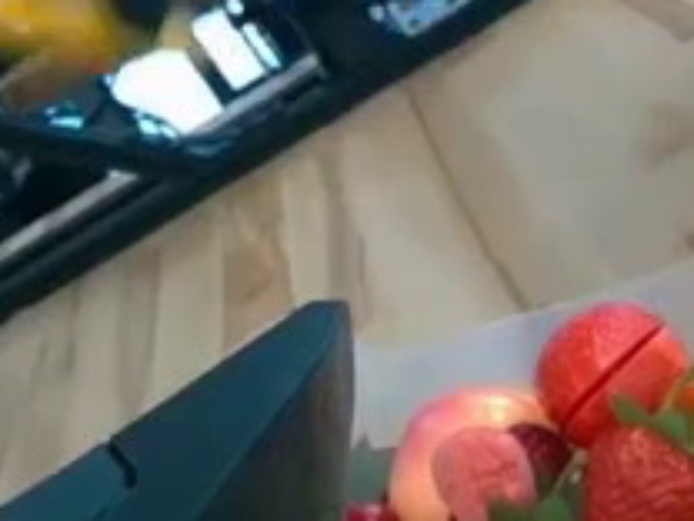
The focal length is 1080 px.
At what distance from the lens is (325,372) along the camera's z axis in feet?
0.301

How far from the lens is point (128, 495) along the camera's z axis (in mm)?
70

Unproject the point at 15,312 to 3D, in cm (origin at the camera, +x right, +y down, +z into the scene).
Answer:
(-22.8, 3.4, 80.8)

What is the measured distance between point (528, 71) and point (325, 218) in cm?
14.8

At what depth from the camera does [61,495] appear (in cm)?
7.0

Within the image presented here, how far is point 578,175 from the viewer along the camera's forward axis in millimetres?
498

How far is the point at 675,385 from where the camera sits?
278 mm

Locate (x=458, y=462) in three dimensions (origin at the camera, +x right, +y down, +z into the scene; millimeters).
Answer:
(32, 55, 305)

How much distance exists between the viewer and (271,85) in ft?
2.693

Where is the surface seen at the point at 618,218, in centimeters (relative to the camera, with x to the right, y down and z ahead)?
(11.5, -1.7, 44.6)

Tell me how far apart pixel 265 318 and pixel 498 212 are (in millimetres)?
136

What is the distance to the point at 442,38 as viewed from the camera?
743 millimetres

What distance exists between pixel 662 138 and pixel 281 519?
1.413ft

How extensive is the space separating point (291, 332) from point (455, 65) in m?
0.636

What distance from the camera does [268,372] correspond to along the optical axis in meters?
0.089

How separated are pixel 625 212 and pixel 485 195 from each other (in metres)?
0.099

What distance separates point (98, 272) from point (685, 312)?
1.658 feet

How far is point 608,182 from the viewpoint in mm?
476
